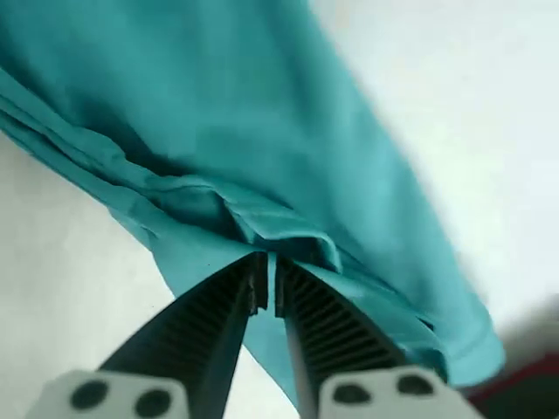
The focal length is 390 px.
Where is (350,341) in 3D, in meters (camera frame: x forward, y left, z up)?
(0.091, -0.014, -0.031)

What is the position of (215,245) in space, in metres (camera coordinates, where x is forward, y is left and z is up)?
(0.165, 0.031, -0.015)

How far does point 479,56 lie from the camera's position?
0.16 metres

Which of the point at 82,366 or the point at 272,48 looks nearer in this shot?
the point at 272,48

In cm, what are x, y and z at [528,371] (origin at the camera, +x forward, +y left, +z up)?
(21.1, -12.9, -8.6)

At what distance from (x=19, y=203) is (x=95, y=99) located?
67 millimetres

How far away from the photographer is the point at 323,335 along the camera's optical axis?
9.3 centimetres

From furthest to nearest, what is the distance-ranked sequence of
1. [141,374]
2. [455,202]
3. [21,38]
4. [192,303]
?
[455,202] → [21,38] → [192,303] → [141,374]

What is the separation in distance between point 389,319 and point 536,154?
3.83 inches

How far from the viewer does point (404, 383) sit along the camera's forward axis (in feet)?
0.25

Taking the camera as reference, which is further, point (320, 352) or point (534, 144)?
point (534, 144)

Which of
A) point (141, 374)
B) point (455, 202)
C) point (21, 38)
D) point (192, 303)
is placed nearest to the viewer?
point (141, 374)

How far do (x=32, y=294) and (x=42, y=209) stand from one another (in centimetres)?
4.9

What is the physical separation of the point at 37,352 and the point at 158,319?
0.16 m

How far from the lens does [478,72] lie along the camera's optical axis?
0.527 feet

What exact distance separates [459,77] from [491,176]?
4.7 centimetres

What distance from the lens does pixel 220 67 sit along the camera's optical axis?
0.499 ft

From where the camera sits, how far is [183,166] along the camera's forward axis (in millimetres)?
164

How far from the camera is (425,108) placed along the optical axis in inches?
6.52

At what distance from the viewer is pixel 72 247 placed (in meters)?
0.19

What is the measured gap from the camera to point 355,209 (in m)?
0.17

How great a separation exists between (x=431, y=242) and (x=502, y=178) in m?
0.04

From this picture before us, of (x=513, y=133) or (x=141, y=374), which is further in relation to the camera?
(x=513, y=133)
